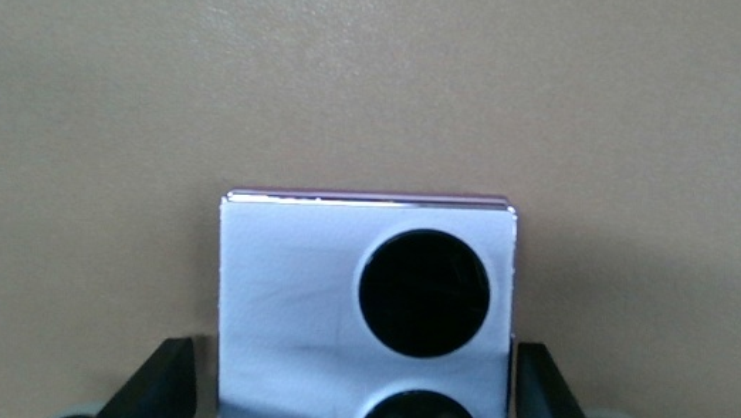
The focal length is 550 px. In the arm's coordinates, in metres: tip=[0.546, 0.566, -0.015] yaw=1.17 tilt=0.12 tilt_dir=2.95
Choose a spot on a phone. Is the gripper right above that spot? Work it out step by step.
Phone: at (366, 303)
Going straight down, the gripper lands at: (360, 356)
Error right in the picture ≈ 0.004 m
Error up in the picture ≈ 0.023 m
Picture right, in the arm's axes = (cos(yaw), sin(yaw)) = (cos(1.17), sin(1.17)) = (0.390, 0.921)
Picture up, in the arm's axes = (-sin(yaw), cos(yaw)) = (-0.921, 0.390)
Move = error right × picture right + error up × picture up = 0.004 × (0.390, 0.921) + 0.023 × (-0.921, 0.390) = (-0.020, 0.013) m
Goal = tip + move = (0.546, 0.566) + (-0.020, 0.013) = (0.526, 0.579) m
Distance to move = √((-0.020)² + 0.013²) = 0.024 m
Lined up (within 0.02 m)? 0.024 ≥ 0.02, so no
